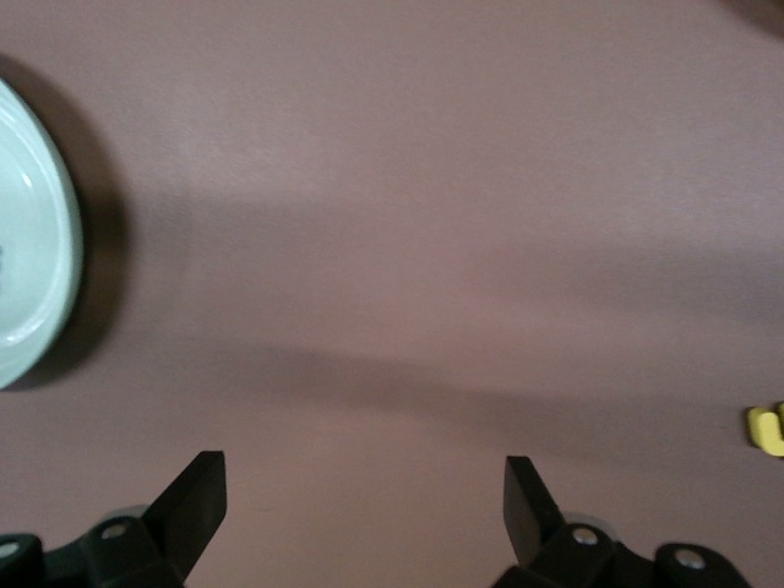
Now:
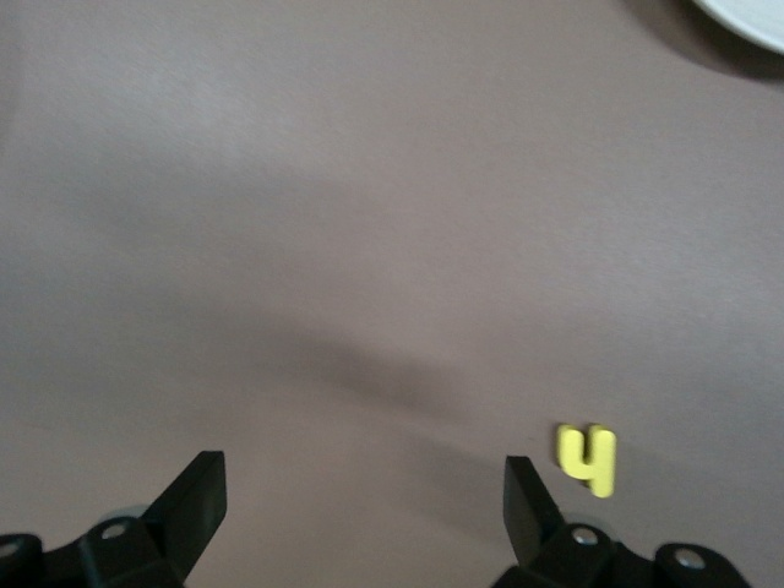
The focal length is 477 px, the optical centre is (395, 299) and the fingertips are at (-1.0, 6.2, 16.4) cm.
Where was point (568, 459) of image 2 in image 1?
[767, 439]
